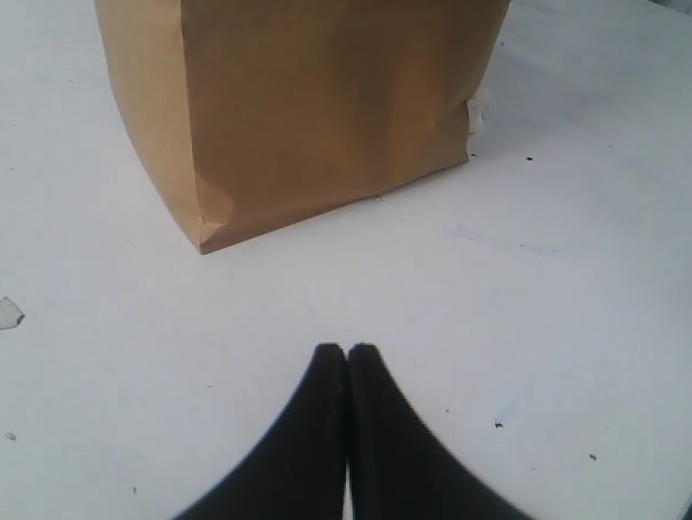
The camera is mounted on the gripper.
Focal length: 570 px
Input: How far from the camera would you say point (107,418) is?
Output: around 0.256 m
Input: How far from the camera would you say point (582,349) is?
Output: around 0.306 m
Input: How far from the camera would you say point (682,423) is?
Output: around 0.279 m
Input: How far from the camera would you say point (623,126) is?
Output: around 0.481 m
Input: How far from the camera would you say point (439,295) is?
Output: around 0.325 m
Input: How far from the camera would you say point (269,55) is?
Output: around 0.251 m
